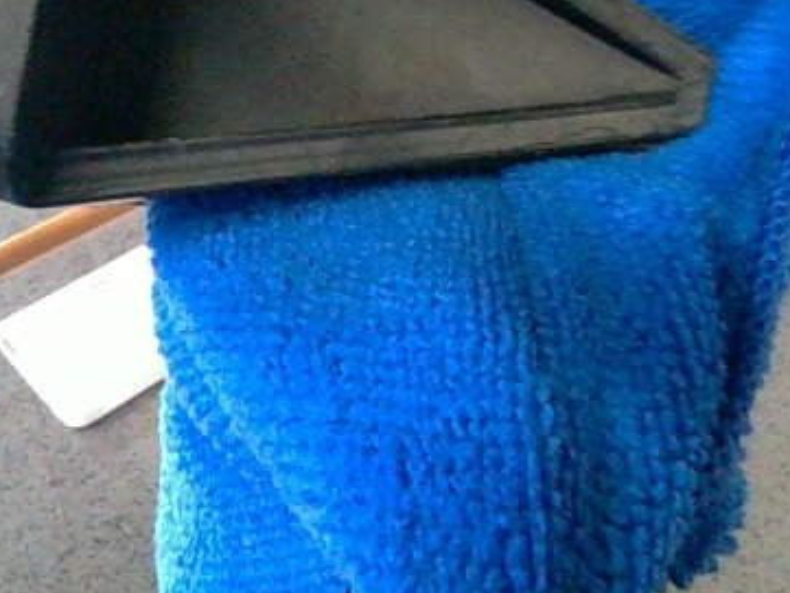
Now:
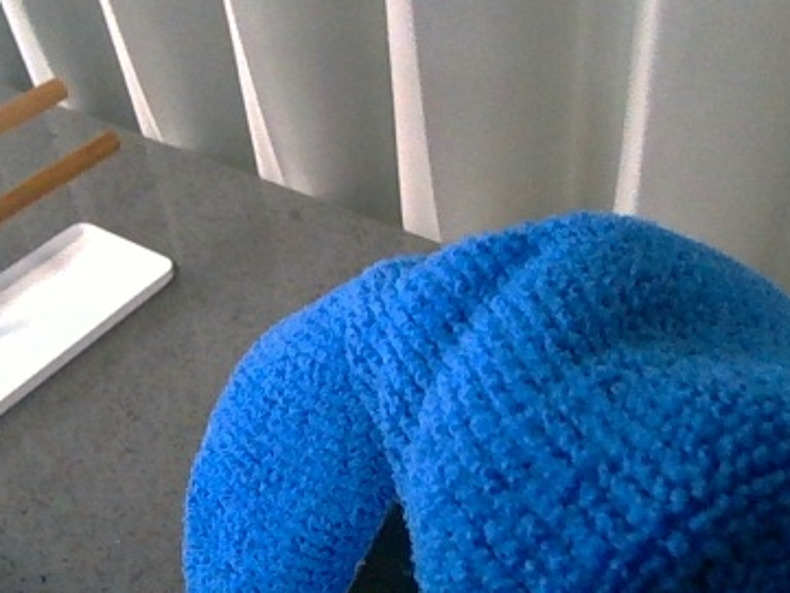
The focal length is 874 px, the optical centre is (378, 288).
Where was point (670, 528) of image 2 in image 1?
on the gripper
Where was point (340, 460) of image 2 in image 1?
moved
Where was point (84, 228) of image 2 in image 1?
hidden
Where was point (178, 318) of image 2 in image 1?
hidden
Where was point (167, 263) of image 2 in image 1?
hidden
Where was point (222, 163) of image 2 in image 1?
hidden
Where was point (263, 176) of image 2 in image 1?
hidden
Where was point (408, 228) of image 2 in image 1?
hidden
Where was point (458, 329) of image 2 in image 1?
moved
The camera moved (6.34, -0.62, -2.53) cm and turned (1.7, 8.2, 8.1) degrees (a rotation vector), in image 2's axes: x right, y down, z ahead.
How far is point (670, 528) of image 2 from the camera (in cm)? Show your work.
In image 1: it moves with the camera, so can't triangulate
Depth ≈ 6.2 cm
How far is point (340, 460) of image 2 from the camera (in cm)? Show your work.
In image 1: it moved, so can't triangulate
Depth ≈ 10.5 cm
